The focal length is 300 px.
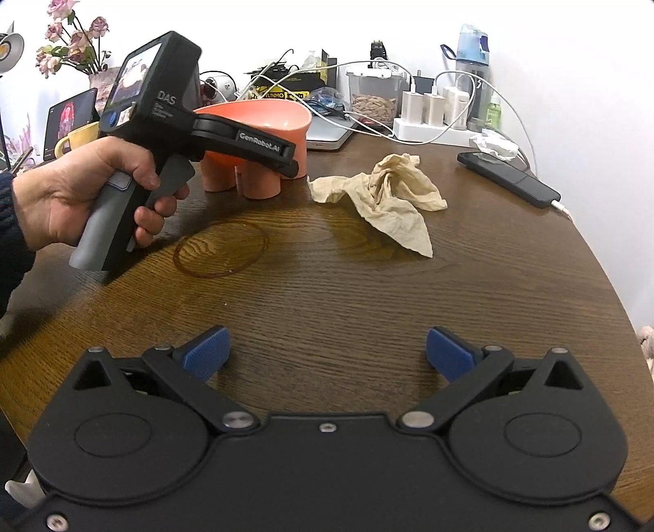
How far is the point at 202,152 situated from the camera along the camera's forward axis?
0.675 feet

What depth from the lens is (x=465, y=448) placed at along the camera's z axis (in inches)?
1.84

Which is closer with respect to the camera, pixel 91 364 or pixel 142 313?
pixel 91 364

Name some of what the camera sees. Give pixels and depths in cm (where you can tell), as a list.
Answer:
- phone (507, 178)
- bowl (261, 118)
- crumpled beige cloth (388, 192): 23.9 cm
- brown wooden table (367, 307)

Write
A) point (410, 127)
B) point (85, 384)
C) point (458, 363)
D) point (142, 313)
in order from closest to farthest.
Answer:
point (85, 384), point (458, 363), point (142, 313), point (410, 127)

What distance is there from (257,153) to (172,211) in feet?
0.264

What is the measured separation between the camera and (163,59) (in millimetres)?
142

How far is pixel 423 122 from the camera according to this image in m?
0.453

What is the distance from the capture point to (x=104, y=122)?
16.3 centimetres

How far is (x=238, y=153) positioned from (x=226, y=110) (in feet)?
0.448

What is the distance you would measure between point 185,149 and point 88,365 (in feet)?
0.586

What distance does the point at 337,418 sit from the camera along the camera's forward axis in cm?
5.9

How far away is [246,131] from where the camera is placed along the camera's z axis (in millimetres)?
194

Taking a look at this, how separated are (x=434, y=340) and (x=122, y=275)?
8.28 inches

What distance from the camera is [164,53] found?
14.0 cm

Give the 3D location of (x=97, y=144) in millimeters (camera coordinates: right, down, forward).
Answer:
(-161, -89, 150)

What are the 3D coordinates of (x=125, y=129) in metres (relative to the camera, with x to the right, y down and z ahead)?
(-0.138, -0.097, 0.154)

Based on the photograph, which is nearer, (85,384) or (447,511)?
(447,511)
